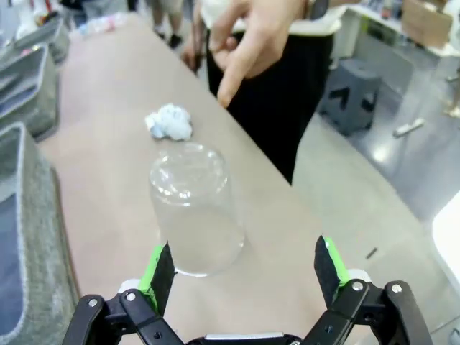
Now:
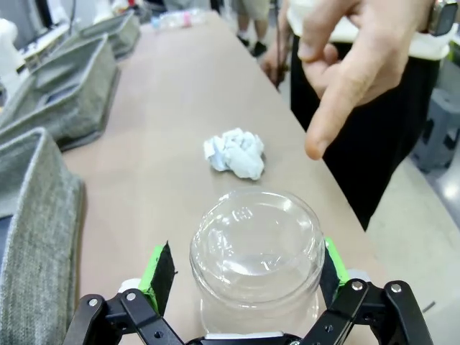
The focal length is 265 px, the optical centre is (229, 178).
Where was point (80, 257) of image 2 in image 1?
[63, 219]
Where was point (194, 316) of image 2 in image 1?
[161, 234]
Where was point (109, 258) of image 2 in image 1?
[88, 213]
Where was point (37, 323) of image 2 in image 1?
[47, 261]
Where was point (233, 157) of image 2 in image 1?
[169, 124]
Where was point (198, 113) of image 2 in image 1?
[135, 100]
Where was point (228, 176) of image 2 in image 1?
[166, 141]
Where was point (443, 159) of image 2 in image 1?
[363, 122]
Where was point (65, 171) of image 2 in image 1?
[41, 154]
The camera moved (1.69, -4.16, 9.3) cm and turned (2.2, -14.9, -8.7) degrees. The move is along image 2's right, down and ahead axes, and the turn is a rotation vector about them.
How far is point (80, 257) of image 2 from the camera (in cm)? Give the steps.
Match in image 1: (63, 219)
Lens distortion: too large to triangulate
Estimated depth: about 22.3 cm
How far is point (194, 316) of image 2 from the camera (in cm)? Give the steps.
Match in image 1: (161, 234)
Lens distortion: too large to triangulate
Estimated depth: about 18.0 cm
